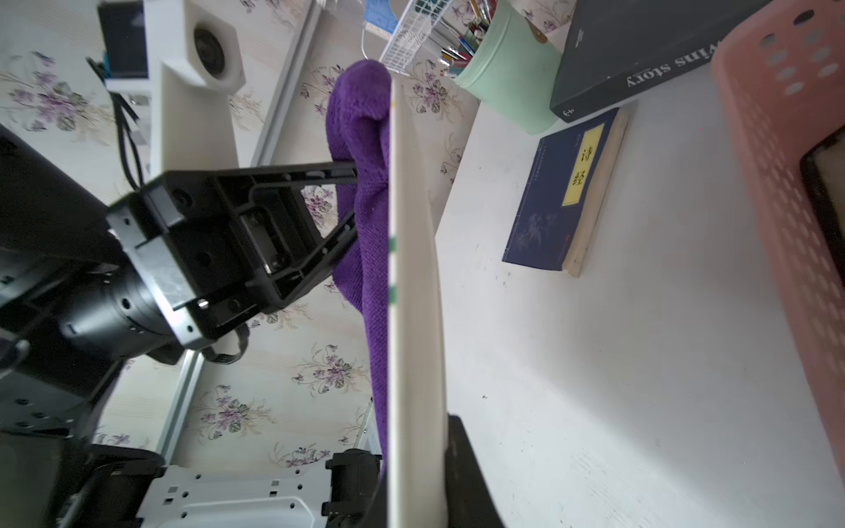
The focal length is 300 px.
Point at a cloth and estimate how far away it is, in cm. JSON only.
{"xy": [370, 229], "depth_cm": 13.8}
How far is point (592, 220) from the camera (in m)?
0.334
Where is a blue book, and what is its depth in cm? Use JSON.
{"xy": [562, 196], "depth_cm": 37.9}
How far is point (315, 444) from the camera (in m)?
0.730
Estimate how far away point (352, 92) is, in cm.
12.0
